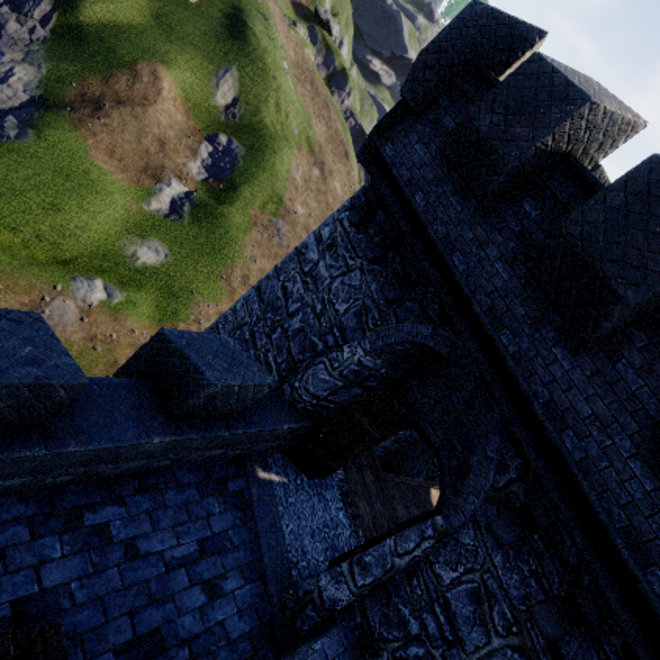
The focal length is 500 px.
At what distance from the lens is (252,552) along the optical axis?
313 inches

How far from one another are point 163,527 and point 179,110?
35.3m

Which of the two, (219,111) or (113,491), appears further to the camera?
(219,111)

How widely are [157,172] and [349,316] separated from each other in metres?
27.6

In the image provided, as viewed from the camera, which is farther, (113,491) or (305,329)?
(305,329)

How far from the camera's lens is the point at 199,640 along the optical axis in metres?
6.51

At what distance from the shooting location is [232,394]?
23.1 ft

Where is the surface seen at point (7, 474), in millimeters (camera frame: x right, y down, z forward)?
(-3414, 1522, 5304)

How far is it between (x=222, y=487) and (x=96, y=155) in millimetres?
26945

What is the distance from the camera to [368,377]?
9.15 m

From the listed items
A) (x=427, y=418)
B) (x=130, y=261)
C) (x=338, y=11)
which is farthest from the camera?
(x=338, y=11)

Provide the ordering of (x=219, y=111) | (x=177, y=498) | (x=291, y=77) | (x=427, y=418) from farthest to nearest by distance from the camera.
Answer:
1. (x=291, y=77)
2. (x=219, y=111)
3. (x=427, y=418)
4. (x=177, y=498)

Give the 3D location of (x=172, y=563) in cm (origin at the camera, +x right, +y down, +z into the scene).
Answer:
(-214, 316, 684)

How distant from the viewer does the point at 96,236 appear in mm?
26098

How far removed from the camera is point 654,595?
4748mm

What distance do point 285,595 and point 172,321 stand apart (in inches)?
766

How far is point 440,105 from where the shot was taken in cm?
857

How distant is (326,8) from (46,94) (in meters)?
41.9

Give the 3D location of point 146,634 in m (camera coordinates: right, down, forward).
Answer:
(-2.21, 3.65, 6.07)

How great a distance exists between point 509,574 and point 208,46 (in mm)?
42395

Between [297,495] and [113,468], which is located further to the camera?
[297,495]

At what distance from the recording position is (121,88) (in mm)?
32532

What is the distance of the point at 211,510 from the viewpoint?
783 centimetres
